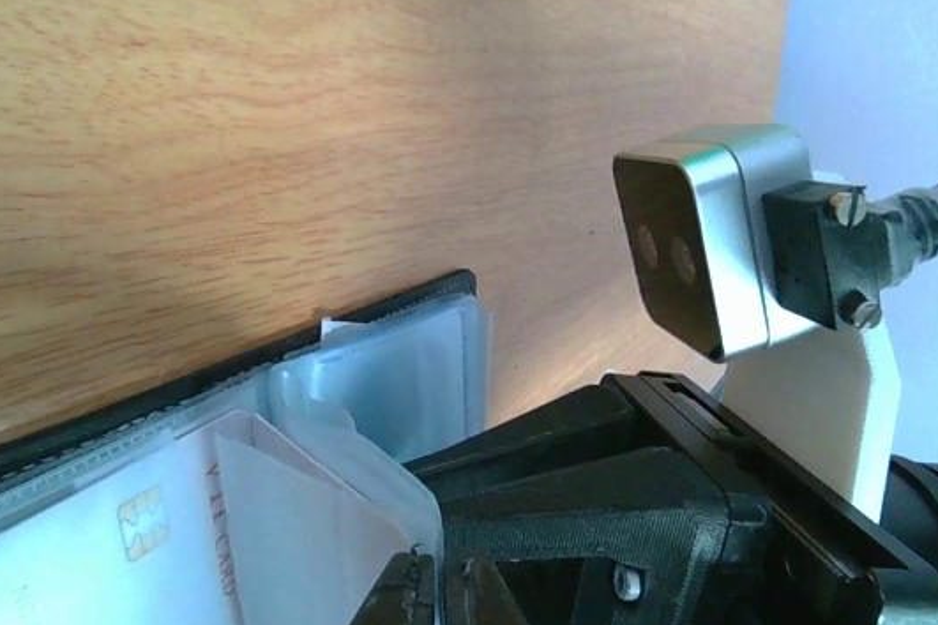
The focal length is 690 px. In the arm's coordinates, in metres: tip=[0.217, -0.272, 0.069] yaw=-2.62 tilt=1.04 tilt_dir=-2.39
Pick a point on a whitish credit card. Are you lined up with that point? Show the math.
Whitish credit card: pixel (108, 606)
Where the gripper would land if it went straight down: (184, 491)
Gap right in the image ≈ -0.017 m
Gap up in the image ≈ -0.013 m
Image right, in the arm's axes = (cos(yaw), sin(yaw)) = (cos(-2.62), sin(-2.62)) = (-0.867, -0.498)
Image up, in the arm's axes = (-sin(yaw), cos(yaw)) = (0.498, -0.867)
Move = gap right * image right + gap up * image up = -0.017 * (-0.867, -0.498) + (-0.013) * (0.498, -0.867) = (0.008, 0.020) m
New position = tip + move = (0.217, -0.272) + (0.008, 0.020) = (0.225, -0.252) m
Length of the move = sqrt(0.008^2 + 0.020^2) = 0.022 m
Lined up (within 0.02 m)? 0.022 >= 0.02, so no
